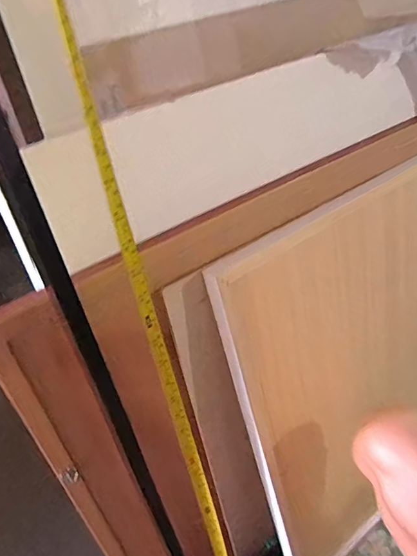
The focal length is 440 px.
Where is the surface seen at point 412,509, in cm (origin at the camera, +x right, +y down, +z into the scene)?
(23.5, 26.7, 49.6)

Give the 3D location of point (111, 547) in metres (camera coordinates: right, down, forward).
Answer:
(-0.124, 0.344, 0.553)

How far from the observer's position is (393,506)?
1.691 ft

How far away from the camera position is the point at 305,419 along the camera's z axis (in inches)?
23.84

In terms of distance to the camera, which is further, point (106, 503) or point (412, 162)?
point (412, 162)

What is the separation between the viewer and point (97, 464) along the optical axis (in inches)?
19.45

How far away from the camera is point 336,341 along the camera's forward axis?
606 millimetres

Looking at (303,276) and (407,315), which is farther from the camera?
(407,315)

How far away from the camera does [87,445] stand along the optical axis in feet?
1.566

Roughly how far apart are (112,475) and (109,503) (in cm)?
4.3

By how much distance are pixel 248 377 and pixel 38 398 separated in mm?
226

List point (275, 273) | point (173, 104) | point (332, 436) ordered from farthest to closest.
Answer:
point (332, 436), point (275, 273), point (173, 104)

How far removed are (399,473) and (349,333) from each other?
0.620 feet

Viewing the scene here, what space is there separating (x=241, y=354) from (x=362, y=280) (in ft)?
0.720

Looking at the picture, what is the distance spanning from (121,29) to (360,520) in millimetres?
779

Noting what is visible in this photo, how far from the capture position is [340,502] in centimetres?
69.9

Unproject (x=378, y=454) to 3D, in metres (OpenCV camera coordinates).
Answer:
(0.202, 0.210, 0.514)

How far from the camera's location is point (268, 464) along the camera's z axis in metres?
0.561

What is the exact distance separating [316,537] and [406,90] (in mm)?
674

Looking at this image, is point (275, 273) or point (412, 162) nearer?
point (275, 273)

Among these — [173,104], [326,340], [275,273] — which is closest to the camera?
[173,104]

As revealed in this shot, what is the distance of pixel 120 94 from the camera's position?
1.262 feet

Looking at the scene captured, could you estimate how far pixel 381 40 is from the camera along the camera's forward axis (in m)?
0.519
